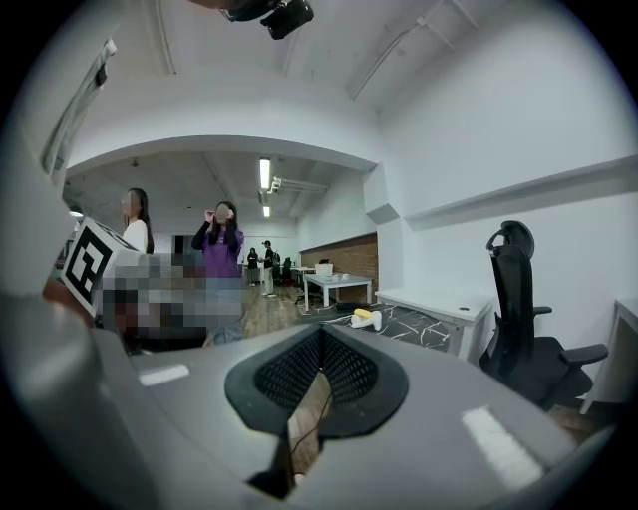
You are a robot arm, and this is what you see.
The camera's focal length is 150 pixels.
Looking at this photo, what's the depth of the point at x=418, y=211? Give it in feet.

4.2

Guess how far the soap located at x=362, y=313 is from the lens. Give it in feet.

2.4

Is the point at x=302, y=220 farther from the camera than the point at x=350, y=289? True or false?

true

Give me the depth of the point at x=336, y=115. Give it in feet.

4.6

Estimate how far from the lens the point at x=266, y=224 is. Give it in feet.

20.5

